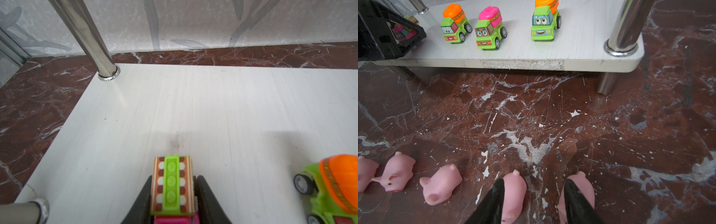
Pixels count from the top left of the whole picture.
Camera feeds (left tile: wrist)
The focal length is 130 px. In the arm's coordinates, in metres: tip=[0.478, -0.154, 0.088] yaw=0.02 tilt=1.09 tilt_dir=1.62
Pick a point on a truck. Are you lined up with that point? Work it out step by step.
Truck: pixel (172, 186)
Going straight down, the gripper lands at: (177, 184)
Offset right in the picture ≈ -0.001 m
Offset up in the picture ≈ -0.003 m
Picture right, in the arm's axes = (cos(yaw), sin(yaw)) = (cos(0.02), sin(0.02)) = (1.000, 0.020)
Picture up, in the arm's axes = (-sin(yaw), cos(yaw)) = (-0.020, 1.000)
Move = offset right · picture right + offset up · picture up = -0.001 · (1.000, 0.020) + (-0.003) · (-0.020, 1.000) = (-0.001, -0.003) m
New position = tip + move = (0.478, -0.154) + (-0.001, -0.003) = (0.477, -0.157) m
Distance to move = √((-0.001)² + (-0.003)²) = 0.003 m
Lined up (within 0.02 m)? 0.003 < 0.02, so yes
